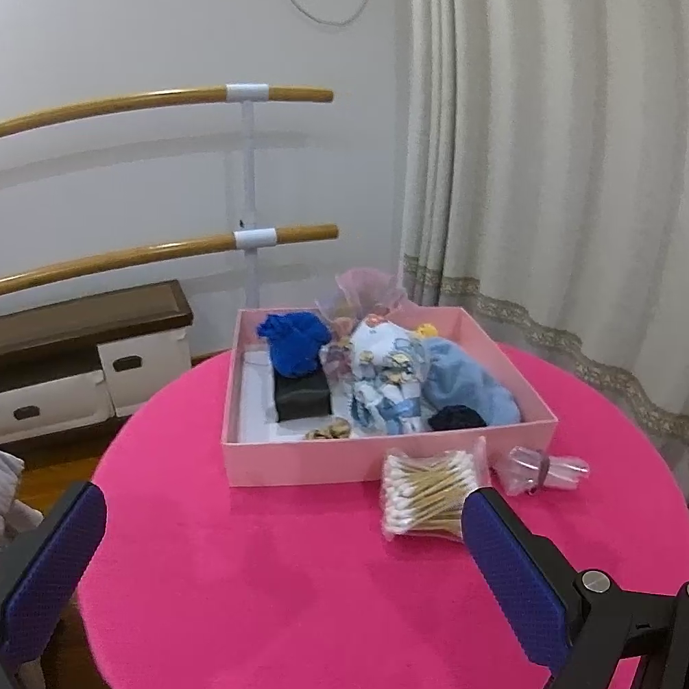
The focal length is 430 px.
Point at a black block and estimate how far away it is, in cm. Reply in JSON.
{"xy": [305, 402], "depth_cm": 42.6}
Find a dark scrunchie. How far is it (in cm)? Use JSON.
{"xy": [457, 418], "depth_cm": 37.3}
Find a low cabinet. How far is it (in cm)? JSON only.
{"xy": [53, 359], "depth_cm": 134.0}
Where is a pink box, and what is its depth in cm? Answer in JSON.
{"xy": [299, 459], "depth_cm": 35.2}
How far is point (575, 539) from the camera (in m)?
0.28
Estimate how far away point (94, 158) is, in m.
1.32
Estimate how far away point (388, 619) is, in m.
0.25
